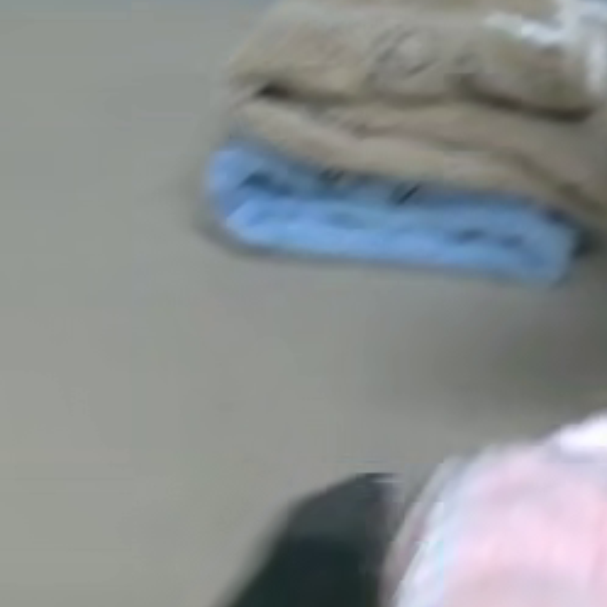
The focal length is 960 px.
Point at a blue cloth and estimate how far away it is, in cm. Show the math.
Pixel: (383, 218)
Edges: (209, 185), (571, 264)
Apparent size = √((571 - 209)² + (264 - 185)²) = 371 px
Actual size ≈ 15.0 cm
Depth = focal length × actual size / apparent size = 960 × 15.0 / 371 = 38.8 cm
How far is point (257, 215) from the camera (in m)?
0.393
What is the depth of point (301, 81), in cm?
36.1
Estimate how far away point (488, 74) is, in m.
0.356
